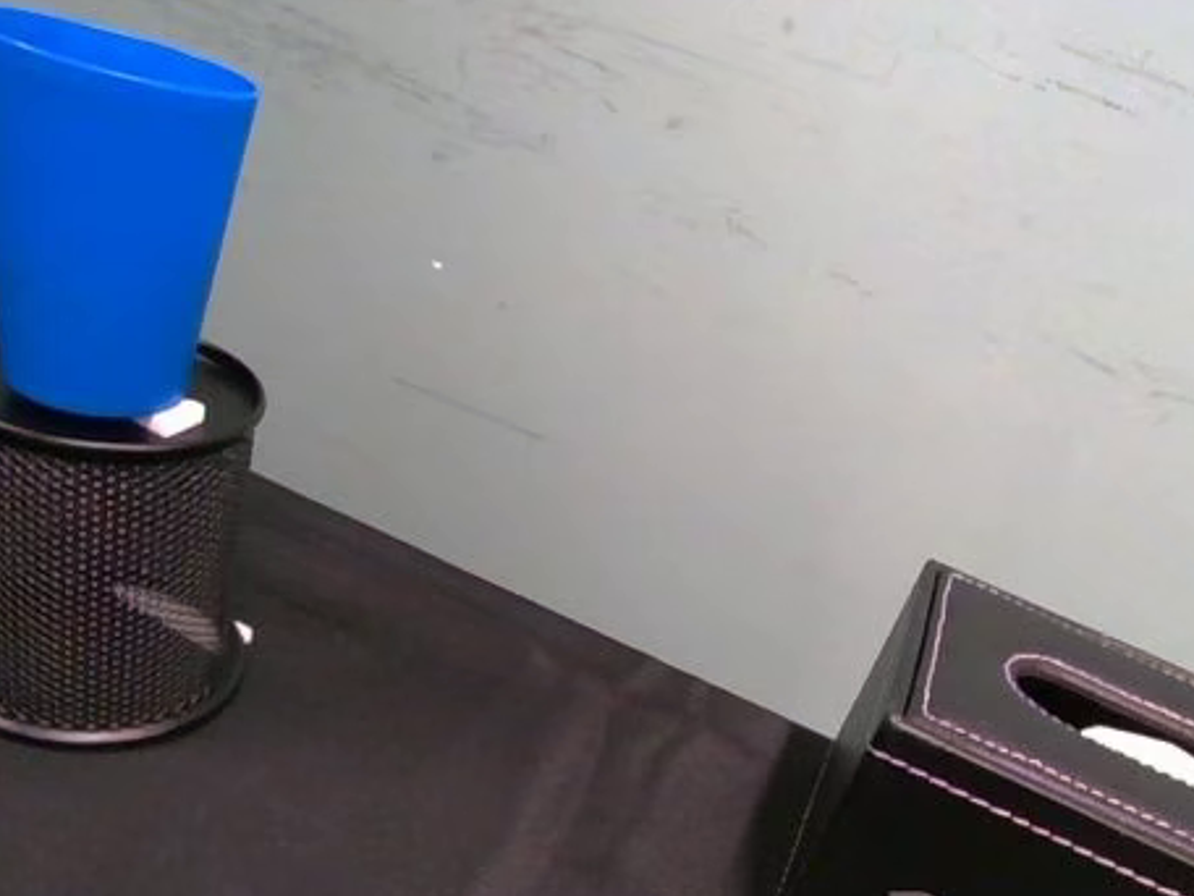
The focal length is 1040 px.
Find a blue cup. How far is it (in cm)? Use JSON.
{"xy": [111, 203], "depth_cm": 22.1}
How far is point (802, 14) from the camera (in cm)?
59.0
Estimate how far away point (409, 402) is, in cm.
76.6
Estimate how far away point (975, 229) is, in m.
0.606
